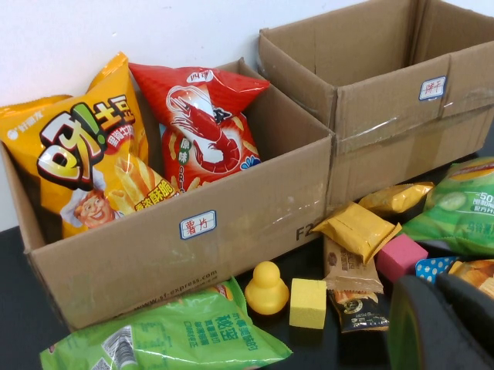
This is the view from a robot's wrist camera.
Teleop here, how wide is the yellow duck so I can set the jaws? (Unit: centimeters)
It measures about 4.5 centimeters.
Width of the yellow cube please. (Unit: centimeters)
I'd put it at 3.6 centimeters.
